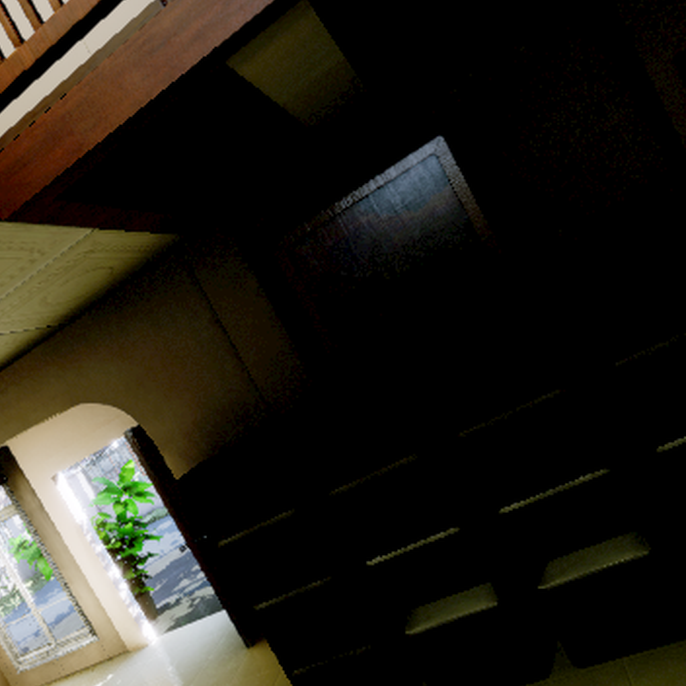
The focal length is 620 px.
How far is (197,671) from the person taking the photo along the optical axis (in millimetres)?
4995

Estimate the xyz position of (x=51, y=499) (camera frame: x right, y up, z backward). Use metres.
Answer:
(-3.15, -1.70, -6.28)

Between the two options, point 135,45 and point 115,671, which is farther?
point 115,671

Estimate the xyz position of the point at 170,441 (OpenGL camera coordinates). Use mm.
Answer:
(-1052, -604, -3623)

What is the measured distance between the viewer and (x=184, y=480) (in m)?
3.21

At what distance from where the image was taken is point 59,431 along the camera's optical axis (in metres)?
6.16

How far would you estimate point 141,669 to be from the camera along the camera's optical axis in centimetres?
568

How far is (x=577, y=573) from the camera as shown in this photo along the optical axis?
9.46 ft

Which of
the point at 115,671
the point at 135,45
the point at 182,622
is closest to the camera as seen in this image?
the point at 135,45

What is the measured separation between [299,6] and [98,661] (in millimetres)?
7015

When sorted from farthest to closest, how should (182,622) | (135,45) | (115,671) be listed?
1. (182,622)
2. (115,671)
3. (135,45)

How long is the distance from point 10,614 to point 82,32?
688 inches

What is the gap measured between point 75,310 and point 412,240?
6.34 feet

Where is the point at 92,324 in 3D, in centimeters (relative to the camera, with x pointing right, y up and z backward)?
(-151, 10, -363)

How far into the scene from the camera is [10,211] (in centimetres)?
198

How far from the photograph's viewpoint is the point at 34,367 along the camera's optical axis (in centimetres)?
374

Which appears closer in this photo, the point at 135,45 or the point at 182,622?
the point at 135,45

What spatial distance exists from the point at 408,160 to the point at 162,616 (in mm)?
6222

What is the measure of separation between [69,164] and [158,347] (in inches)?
69.3

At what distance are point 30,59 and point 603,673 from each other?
334 cm

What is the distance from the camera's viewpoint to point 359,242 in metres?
3.21

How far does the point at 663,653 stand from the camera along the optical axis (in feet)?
9.20
